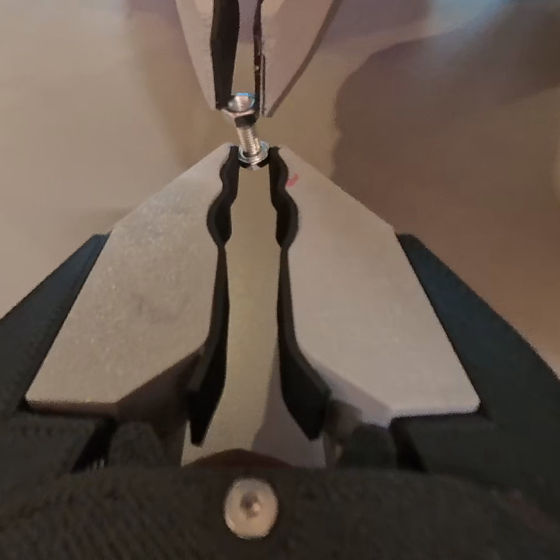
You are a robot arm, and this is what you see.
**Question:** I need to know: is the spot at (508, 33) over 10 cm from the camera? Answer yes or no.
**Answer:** Yes

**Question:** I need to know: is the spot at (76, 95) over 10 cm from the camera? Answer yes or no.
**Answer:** Yes

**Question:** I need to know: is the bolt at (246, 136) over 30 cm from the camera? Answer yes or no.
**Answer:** No

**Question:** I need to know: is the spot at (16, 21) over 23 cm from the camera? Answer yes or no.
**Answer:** Yes

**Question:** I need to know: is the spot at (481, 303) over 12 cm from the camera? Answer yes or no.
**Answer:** No

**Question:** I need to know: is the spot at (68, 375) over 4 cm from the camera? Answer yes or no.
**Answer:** Yes

